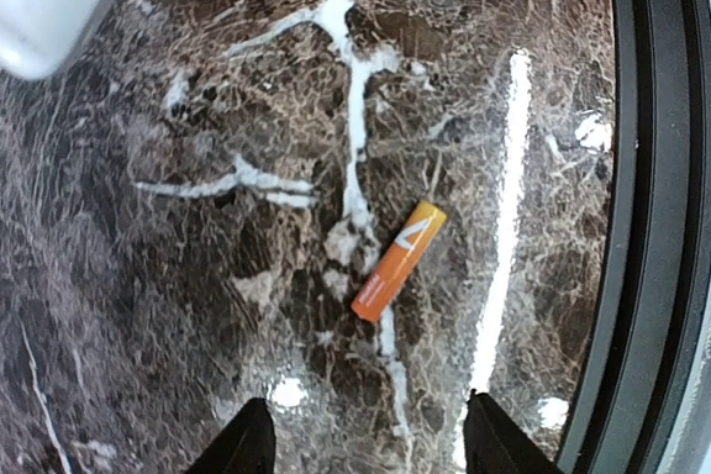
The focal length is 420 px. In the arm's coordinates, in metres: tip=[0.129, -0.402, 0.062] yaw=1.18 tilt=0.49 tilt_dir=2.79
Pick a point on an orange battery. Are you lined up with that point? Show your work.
Orange battery: at (426, 220)
Where the gripper would land: (372, 355)
Offset right in the picture ≈ 0.018 m
Offset up in the picture ≈ 0.048 m
Picture right, in the arm's axes = (cos(yaw), sin(yaw)) = (cos(1.18), sin(1.18)) = (0.381, 0.925)
Picture up, in the arm's axes = (-sin(yaw), cos(yaw)) = (-0.925, 0.381)
Move = offset right × picture right + offset up × picture up = 0.018 × (0.381, 0.925) + 0.048 × (-0.925, 0.381) = (-0.038, 0.035) m
New position = tip + move = (0.129, -0.402) + (-0.038, 0.035) = (0.091, -0.367) m
Distance to move = √((-0.038)² + 0.035²) = 0.052 m
Lined up (within 0.02 m)? 0.052 ≥ 0.02, so no
